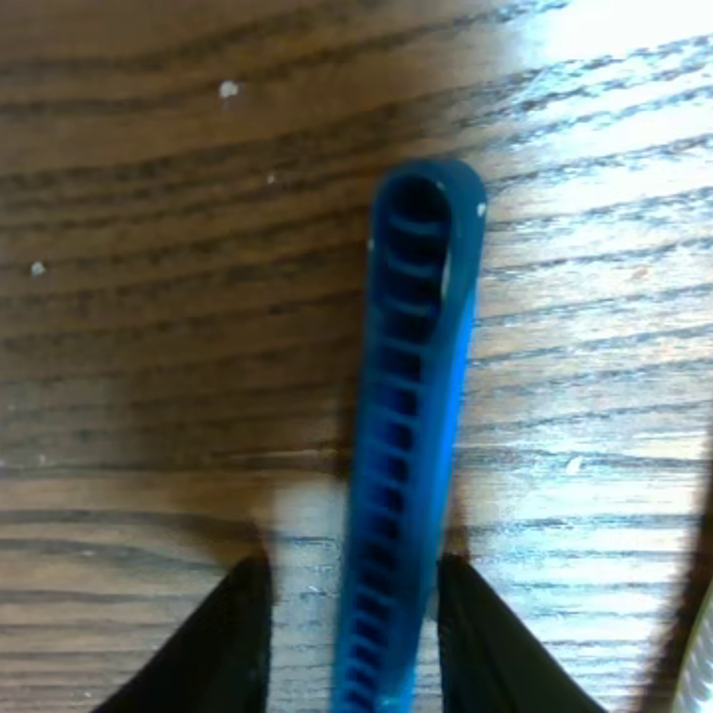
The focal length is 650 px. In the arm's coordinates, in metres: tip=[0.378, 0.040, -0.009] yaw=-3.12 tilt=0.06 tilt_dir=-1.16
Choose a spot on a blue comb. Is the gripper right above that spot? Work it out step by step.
Blue comb: pixel (428, 201)
Spot straight below the gripper: (352, 586)
Offset right in the picture: about 0.008 m
Offset up in the picture: about 0.056 m
Picture right, in the arm's axes = (cos(yaw), sin(yaw)) = (cos(-3.12), sin(-3.12)) = (-1.000, -0.022)
Picture up, in the arm's axes = (-sin(yaw), cos(yaw)) = (0.022, -1.000)
Move = offset right * picture right + offset up * picture up = 0.008 * (-1.000, -0.022) + 0.056 * (0.022, -1.000) = (-0.007, -0.056) m
Target = tip + move = (0.378, 0.040) + (-0.007, -0.056) = (0.371, -0.016) m
Distance to move = sqrt((-0.007)^2 + (-0.056)^2) = 0.056 m
Lined up (within 0.02 m)? 0.056 >= 0.02, so no
